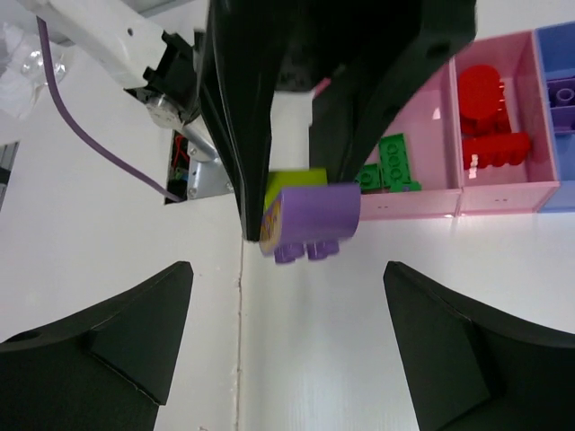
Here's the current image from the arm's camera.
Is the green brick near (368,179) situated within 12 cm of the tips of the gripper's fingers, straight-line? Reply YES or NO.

NO

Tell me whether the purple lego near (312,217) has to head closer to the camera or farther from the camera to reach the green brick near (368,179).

farther

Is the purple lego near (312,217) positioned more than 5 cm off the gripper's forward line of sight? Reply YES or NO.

NO

